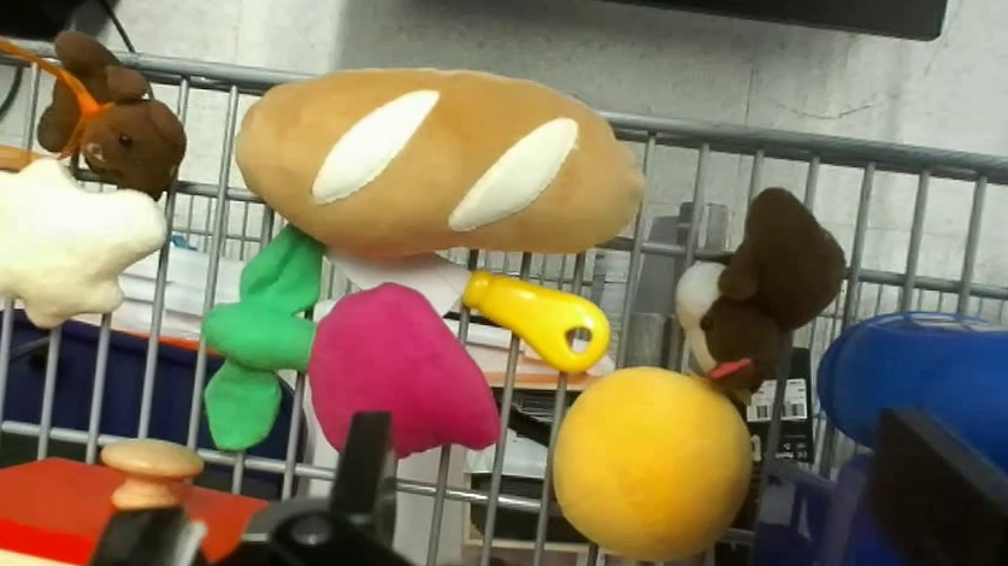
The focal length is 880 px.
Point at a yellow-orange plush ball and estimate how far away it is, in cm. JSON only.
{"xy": [652, 465], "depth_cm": 28.1}
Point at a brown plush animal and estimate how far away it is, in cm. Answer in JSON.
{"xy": [777, 278], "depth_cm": 29.1}
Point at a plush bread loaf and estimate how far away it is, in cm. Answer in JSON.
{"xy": [438, 164], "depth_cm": 28.1}
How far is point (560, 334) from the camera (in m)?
0.320
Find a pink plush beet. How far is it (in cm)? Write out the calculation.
Position in the image: (400, 367)
Edges: (389, 283), (410, 454)
Span in pixels = sqrt((410 - 389)^2 + (454 - 283)^2) = 172 px
True span ≈ 6.1 cm
Depth = focal length * true span / span in pixels = 880 * 6.1 / 172 = 31.2 cm
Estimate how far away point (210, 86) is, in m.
0.359
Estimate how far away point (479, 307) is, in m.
0.329
